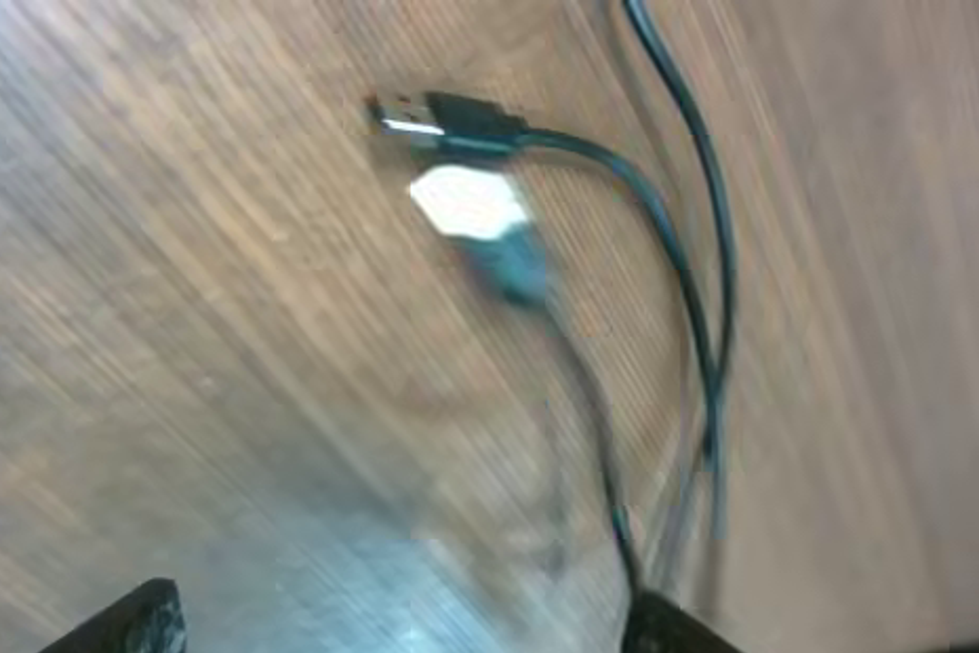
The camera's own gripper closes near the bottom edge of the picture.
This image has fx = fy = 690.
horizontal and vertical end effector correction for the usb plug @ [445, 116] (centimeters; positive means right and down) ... (1, -6)
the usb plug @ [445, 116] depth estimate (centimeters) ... 15
